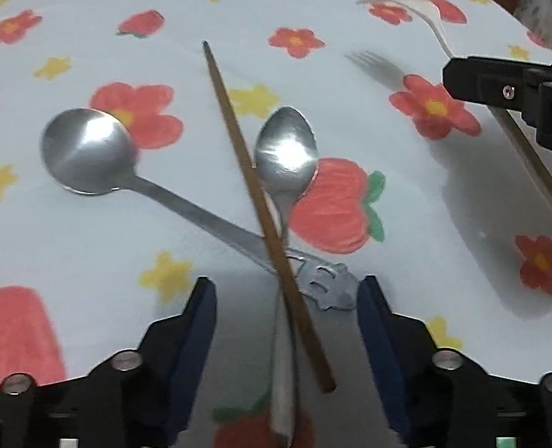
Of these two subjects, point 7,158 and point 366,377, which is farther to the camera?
point 7,158

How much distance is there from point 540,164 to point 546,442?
120 mm

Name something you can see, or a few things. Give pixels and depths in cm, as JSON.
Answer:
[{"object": "oval-bowled spoon", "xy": [287, 156], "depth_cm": 16.5}, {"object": "round-bowled spoon", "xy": [88, 152], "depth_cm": 15.8}, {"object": "brown chopstick", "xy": [260, 205], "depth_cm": 16.7}]

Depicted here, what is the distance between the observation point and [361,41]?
0.240m

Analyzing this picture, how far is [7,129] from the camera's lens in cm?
18.5

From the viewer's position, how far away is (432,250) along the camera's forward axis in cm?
16.3

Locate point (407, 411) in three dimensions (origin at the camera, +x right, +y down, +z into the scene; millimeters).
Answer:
(26, 39, 69)

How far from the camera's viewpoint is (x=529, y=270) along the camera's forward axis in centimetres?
15.9

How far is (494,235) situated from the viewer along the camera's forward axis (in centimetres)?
16.9

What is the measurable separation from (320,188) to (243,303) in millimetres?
65

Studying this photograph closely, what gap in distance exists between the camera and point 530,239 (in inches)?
6.63

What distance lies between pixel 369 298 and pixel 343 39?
0.652 ft

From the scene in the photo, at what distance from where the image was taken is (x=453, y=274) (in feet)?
0.516

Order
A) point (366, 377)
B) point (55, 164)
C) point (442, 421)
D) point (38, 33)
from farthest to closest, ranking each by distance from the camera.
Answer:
point (38, 33) → point (55, 164) → point (366, 377) → point (442, 421)

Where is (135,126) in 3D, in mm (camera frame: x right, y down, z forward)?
(-74, -50, 190)

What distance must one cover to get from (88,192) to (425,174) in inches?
6.47

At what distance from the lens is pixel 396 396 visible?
0.076 metres

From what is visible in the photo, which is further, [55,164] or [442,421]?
[55,164]
